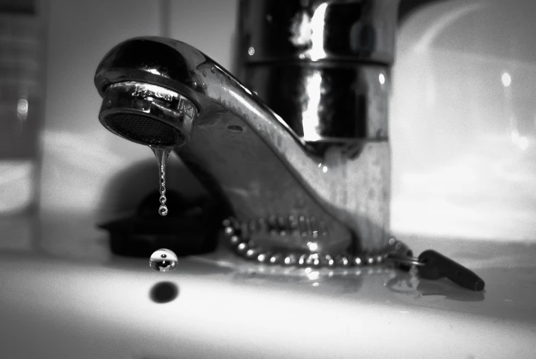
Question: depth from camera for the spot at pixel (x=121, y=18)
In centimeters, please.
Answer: 33.3 cm.

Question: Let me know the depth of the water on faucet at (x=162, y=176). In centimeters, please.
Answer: 22.2 cm.

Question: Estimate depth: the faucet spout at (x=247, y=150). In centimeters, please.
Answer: 24.8 cm.

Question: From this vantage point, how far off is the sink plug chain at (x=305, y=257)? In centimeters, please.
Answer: 26.0 cm.

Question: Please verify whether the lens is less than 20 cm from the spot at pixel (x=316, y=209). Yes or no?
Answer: No.

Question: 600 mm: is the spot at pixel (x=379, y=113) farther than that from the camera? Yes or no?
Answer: No.

